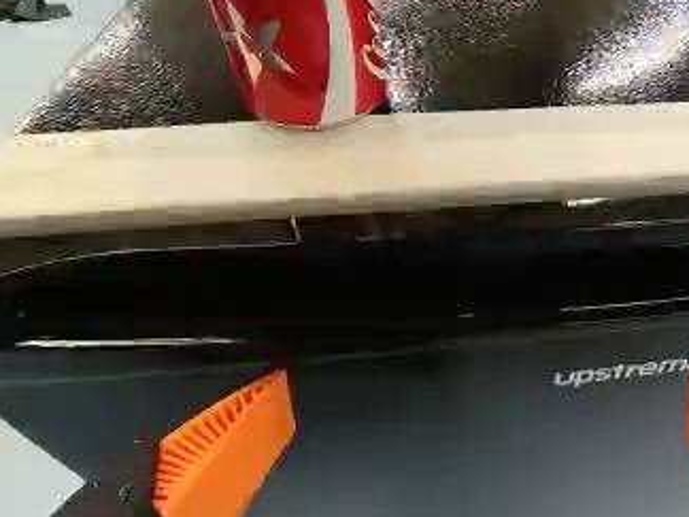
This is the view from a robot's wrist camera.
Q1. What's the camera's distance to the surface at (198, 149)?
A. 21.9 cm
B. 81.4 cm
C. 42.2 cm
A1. A

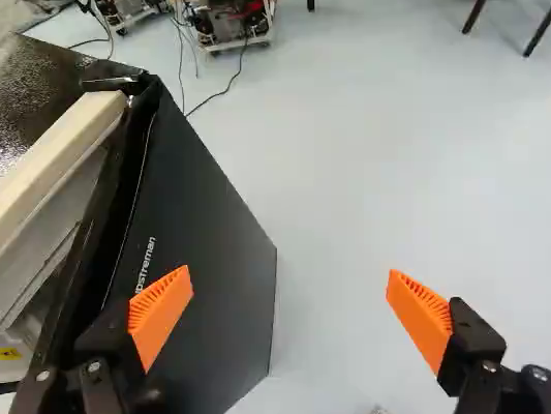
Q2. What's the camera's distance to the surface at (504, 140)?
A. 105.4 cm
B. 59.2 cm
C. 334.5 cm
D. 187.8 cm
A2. A

